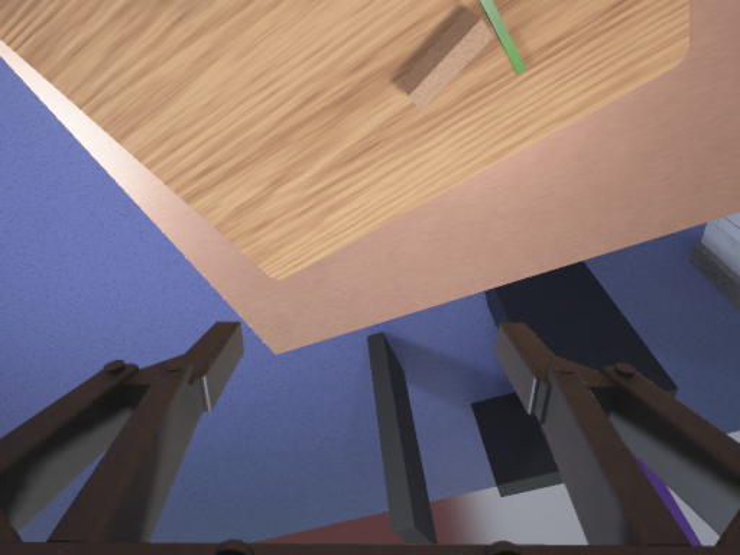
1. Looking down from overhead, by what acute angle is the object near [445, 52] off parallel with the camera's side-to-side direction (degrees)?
46
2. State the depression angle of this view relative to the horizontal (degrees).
46
